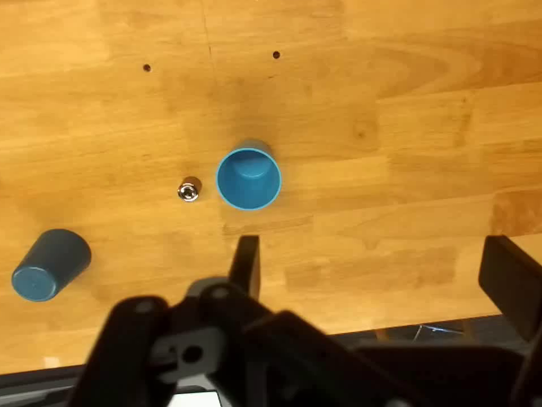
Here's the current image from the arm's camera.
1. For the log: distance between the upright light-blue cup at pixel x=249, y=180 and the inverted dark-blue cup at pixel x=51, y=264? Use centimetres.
27.4cm
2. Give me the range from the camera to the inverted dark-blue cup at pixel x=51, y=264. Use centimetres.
53.1cm
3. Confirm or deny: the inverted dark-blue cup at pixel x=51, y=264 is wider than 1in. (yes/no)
yes
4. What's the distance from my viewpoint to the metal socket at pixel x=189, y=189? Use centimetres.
55.0cm
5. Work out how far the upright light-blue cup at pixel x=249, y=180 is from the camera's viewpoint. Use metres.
0.554m
